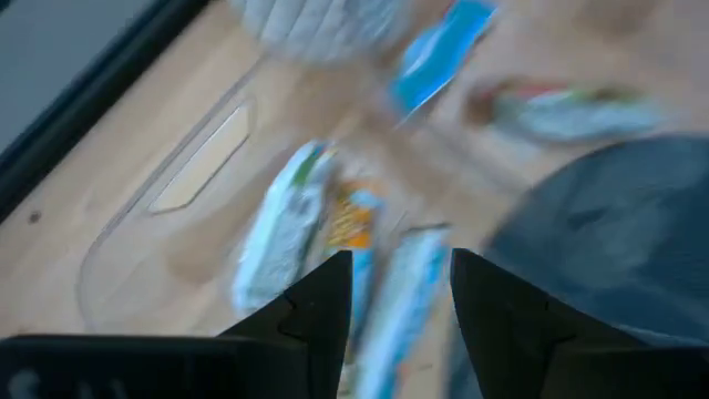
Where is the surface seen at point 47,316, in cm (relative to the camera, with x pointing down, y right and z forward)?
(7.9, -21.7, 24.7)

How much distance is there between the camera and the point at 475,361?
0.09 m

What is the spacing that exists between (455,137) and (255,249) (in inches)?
6.67

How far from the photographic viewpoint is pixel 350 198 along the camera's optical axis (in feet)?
0.81

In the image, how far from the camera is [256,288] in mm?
234

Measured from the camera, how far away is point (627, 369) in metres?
0.04

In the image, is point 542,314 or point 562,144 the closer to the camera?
point 542,314

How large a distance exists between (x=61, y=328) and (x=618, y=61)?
0.46 m

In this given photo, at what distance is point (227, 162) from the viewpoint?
269mm

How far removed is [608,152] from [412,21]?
0.18 meters

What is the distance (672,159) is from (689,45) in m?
0.10

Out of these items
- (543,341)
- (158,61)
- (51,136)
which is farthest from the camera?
(158,61)

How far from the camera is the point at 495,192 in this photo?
10.50 inches

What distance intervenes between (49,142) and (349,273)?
28.1cm

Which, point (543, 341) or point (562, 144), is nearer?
point (543, 341)

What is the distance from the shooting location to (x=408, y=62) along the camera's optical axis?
26.1 cm

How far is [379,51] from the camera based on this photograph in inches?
11.19

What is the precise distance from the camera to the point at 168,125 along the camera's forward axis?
27.3 centimetres

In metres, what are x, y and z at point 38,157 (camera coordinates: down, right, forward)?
(-0.032, -0.229, 0.254)

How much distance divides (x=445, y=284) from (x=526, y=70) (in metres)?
0.18

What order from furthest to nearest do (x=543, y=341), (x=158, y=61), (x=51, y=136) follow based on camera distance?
(x=158, y=61)
(x=51, y=136)
(x=543, y=341)

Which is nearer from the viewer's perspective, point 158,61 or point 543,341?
point 543,341

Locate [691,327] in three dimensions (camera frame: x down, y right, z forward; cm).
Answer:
(8.9, 23.7, 25.3)
